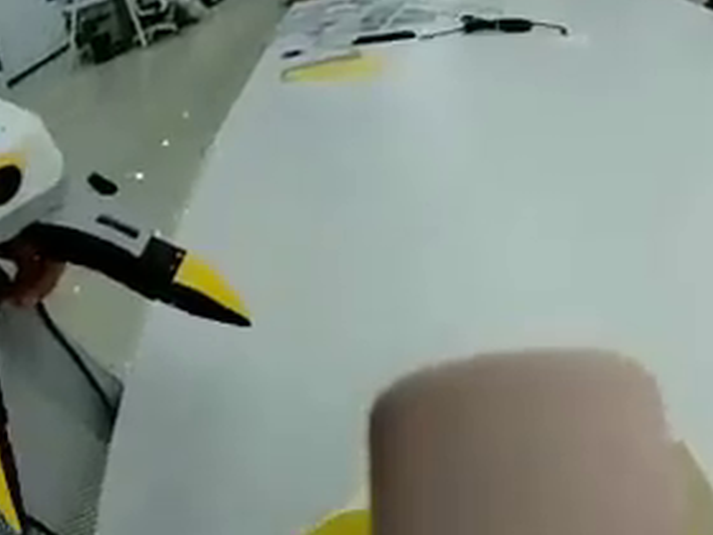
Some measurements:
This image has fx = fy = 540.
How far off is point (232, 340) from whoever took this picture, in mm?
Approx. 394 mm
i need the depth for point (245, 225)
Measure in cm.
Approx. 51.7 cm
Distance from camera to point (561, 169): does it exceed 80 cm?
No
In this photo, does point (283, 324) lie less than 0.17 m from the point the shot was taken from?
No
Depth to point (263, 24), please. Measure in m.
Approx. 5.105 m
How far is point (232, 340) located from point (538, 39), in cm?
Approx. 82.1 cm
